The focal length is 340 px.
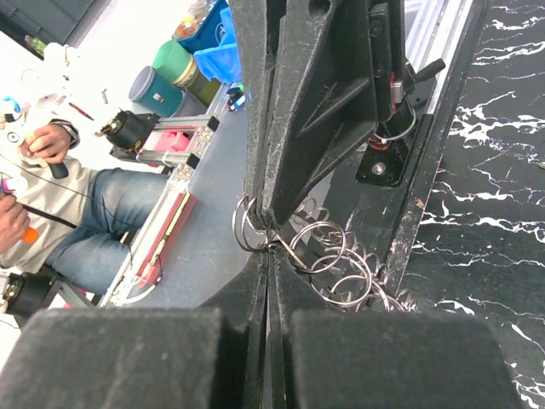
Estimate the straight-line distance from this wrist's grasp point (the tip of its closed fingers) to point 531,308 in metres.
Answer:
0.324

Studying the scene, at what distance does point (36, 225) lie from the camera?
0.892 meters

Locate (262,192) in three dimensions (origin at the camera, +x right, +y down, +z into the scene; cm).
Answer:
(-0.4, -0.6, 12.5)

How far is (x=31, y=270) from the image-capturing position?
2.960 feet

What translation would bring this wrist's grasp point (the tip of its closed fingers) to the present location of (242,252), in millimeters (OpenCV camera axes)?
(-52, 59, 437)

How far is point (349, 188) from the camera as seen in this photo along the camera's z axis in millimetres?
518

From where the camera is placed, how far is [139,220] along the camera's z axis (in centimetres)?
91.4

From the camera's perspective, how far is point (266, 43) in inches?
5.04

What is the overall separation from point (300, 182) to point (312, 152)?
0.015 m

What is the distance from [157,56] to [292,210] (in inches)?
93.22

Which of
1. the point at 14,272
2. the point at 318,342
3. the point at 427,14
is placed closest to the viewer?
the point at 318,342

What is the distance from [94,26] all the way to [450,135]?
2174 millimetres

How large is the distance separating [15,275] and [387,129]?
92.5 centimetres

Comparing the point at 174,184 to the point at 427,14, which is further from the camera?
the point at 174,184

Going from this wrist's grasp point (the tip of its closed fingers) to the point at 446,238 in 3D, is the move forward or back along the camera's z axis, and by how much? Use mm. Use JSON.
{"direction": "forward", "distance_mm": 254}

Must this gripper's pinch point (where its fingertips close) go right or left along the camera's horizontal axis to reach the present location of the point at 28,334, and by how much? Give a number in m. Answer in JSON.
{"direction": "left", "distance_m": 0.023}

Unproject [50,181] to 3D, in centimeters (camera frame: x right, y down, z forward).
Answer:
(-62.1, -7.5, 92.4)

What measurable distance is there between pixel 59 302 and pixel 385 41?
981 mm

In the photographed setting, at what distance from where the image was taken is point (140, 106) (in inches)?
80.71

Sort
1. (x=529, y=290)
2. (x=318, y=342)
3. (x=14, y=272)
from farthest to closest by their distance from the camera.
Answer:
(x=14, y=272) → (x=529, y=290) → (x=318, y=342)

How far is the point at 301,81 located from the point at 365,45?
0.133 feet

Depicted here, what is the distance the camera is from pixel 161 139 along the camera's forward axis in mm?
952

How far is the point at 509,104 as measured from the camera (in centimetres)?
43.2

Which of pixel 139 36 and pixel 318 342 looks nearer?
pixel 318 342

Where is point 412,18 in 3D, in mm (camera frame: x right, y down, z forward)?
(253, -344, 599)

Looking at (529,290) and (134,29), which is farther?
(134,29)

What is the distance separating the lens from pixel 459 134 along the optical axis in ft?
1.490
